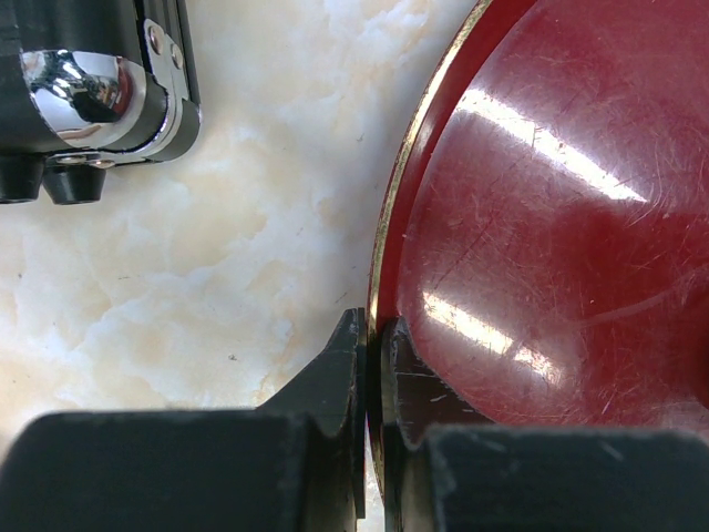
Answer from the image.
The distance separating the surface at (x=568, y=347) and the surface at (x=372, y=295) is roughly seven centimetres.
The direct distance between the surface at (x=96, y=348) and the surface at (x=10, y=152) works out to eight centimetres.
Going straight from the surface at (x=372, y=220) to the surface at (x=554, y=309) covers seven centimetres.
